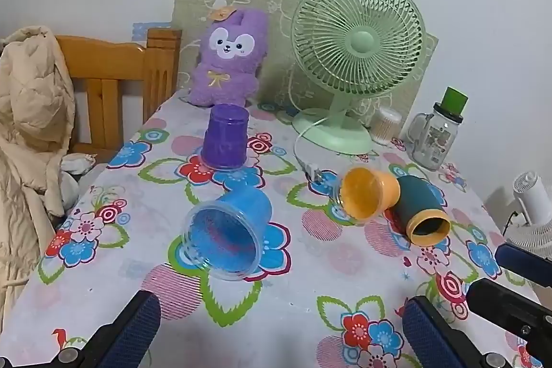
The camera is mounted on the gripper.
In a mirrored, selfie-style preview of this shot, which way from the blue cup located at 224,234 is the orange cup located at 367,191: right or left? left
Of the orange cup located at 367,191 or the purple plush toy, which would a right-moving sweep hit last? the orange cup
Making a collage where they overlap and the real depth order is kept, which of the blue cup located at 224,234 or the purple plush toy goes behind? the purple plush toy
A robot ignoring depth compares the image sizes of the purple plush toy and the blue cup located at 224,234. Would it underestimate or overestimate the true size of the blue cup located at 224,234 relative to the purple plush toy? overestimate
